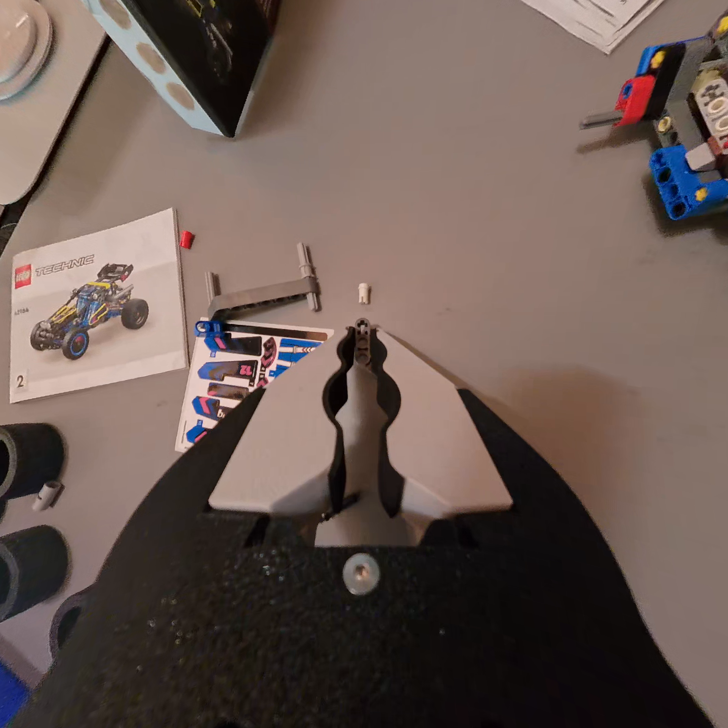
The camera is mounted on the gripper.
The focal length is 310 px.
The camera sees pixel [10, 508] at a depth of 0.196 m.
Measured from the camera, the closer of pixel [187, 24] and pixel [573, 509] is pixel [573, 509].
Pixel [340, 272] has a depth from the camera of 0.167 m.
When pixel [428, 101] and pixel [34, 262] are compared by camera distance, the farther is pixel [34, 262].
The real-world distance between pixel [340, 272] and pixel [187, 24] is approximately 0.133 m.
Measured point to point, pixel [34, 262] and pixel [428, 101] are 0.276 m apart.
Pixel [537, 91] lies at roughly 0.155 m from the camera.
